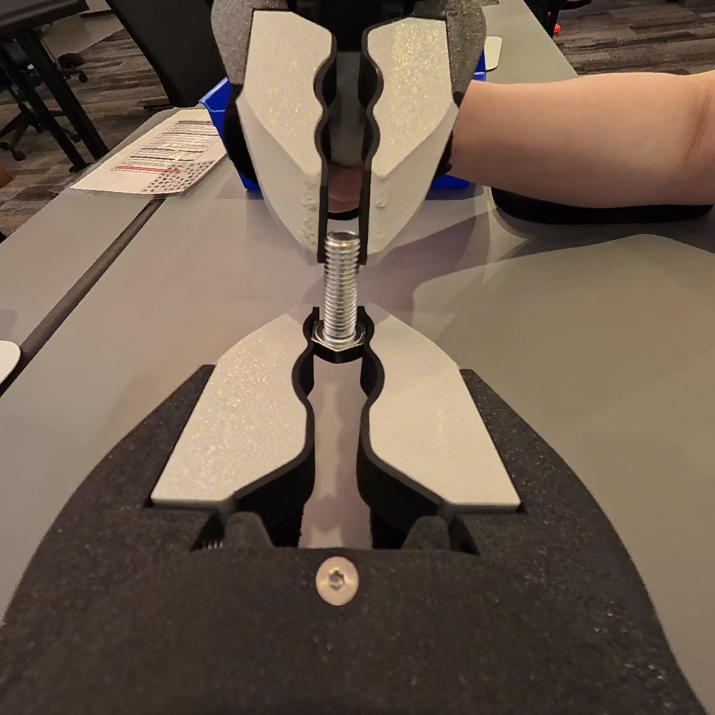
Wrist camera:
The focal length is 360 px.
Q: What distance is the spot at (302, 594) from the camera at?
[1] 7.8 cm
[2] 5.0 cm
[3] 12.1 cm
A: [2] 5.0 cm
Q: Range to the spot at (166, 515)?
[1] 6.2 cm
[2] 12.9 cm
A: [1] 6.2 cm
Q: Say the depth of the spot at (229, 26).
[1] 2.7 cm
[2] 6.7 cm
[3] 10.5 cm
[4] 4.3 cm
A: [3] 10.5 cm
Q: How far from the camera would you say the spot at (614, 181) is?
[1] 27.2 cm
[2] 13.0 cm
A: [1] 27.2 cm
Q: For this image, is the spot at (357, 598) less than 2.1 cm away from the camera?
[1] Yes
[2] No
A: [2] No
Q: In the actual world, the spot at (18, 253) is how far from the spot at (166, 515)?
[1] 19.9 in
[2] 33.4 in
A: [1] 19.9 in
